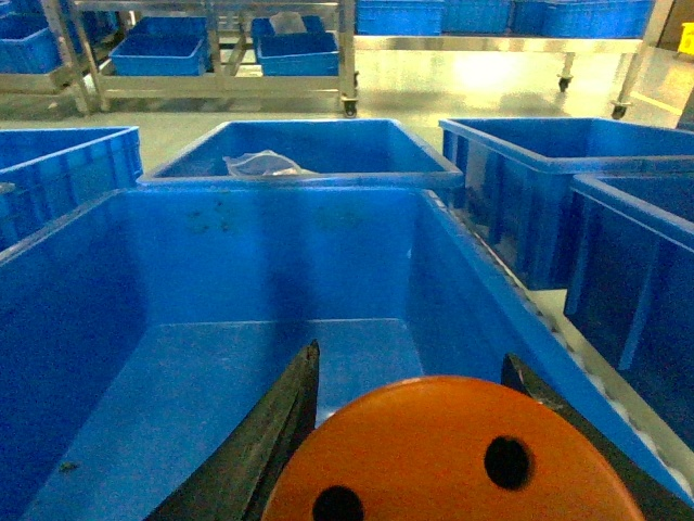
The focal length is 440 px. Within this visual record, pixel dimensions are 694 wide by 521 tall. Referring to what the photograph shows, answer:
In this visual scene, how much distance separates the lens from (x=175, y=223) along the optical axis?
44.6cm

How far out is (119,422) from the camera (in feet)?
1.230

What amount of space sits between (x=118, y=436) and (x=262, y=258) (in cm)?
20.9

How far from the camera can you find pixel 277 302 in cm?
49.0

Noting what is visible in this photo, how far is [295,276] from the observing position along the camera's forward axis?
18.84 inches

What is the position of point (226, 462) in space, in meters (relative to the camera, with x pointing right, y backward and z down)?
(-0.020, -0.066, 0.030)

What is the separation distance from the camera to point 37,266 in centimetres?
31.2

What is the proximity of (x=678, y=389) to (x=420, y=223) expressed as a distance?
263 millimetres

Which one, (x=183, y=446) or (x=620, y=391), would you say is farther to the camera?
(x=620, y=391)

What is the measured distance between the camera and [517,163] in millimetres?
568

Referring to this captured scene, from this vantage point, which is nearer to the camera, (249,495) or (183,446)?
(249,495)

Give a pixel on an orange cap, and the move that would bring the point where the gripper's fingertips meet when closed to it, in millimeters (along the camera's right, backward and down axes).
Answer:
[450, 456], offset (4, 44, 2)

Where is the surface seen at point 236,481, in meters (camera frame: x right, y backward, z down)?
(-0.017, -0.063, 0.031)

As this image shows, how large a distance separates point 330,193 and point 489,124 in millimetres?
569

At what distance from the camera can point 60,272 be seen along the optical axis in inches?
13.24

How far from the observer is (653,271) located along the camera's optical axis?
37.3cm

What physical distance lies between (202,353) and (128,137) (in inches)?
21.98

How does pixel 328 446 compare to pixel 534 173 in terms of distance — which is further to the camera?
pixel 534 173
